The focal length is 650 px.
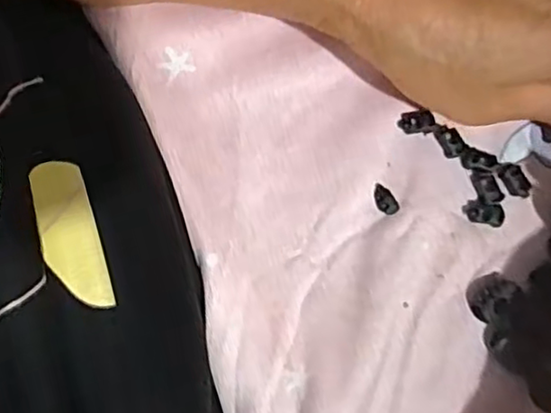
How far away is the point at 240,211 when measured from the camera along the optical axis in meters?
0.31

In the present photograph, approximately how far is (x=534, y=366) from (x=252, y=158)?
0.15 meters

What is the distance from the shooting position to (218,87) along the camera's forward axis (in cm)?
31.5

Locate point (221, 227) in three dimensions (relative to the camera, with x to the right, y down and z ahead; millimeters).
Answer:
(-26, 9, 305)

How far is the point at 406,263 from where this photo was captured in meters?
0.32

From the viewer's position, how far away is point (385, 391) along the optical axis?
0.31 m

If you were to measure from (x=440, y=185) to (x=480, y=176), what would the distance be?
20mm

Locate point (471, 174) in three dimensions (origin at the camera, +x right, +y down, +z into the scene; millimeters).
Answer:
(93, -17, 332)

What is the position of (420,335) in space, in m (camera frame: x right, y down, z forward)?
(0.065, 0.057, 0.320)

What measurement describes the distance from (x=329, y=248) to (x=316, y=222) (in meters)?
0.01

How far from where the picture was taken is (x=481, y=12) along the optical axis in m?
0.27

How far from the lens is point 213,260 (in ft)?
0.98

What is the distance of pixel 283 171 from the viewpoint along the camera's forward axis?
317mm

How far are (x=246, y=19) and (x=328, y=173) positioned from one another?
8.7 cm

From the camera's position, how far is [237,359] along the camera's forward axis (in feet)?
0.98

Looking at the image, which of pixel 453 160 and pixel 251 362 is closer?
pixel 251 362

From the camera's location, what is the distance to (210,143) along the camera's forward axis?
309 mm

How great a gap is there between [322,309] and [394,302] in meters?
0.03

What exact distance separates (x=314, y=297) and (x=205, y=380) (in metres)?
0.06
